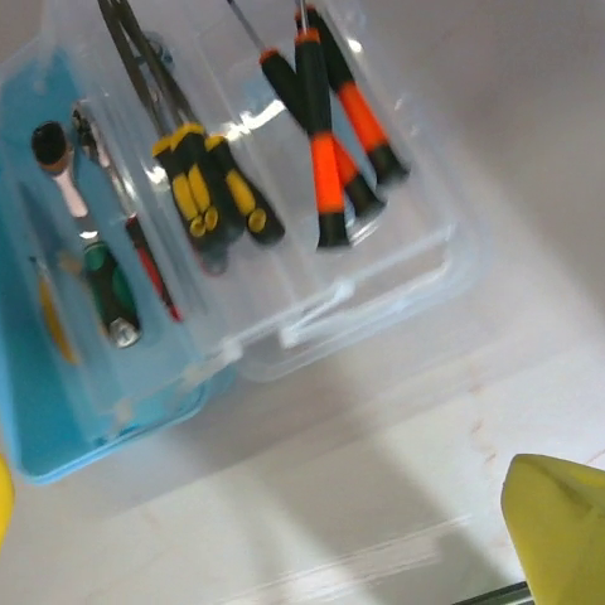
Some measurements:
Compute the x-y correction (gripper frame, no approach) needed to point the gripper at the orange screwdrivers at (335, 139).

right by 35mm, then up by 38mm

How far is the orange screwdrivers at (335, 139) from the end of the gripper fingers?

approx. 170mm

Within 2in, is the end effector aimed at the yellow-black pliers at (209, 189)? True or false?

true

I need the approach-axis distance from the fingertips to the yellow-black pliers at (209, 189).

approx. 156mm

